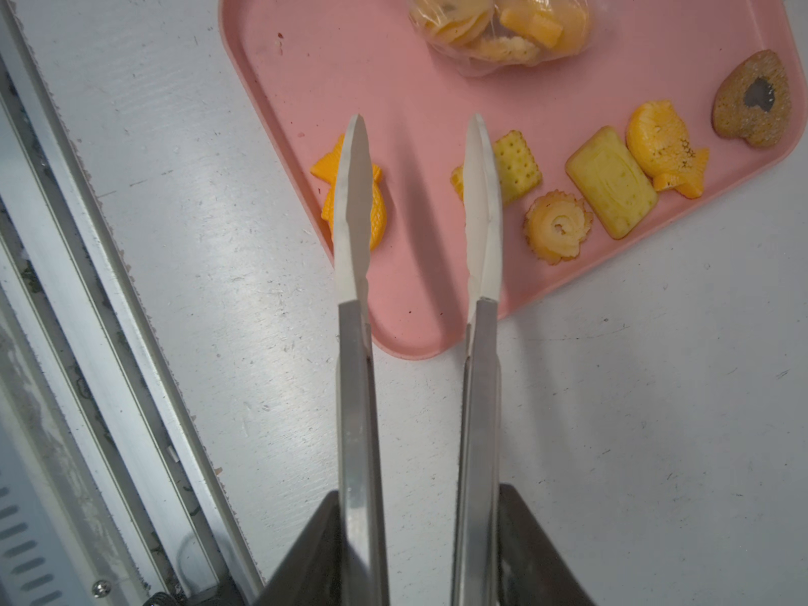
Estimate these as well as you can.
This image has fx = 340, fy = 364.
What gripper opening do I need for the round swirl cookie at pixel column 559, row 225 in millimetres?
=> About 38 millimetres
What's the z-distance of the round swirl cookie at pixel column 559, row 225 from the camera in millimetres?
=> About 206 millimetres
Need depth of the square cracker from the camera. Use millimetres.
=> About 206 millimetres
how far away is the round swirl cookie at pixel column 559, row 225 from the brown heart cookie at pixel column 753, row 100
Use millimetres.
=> About 150 millimetres
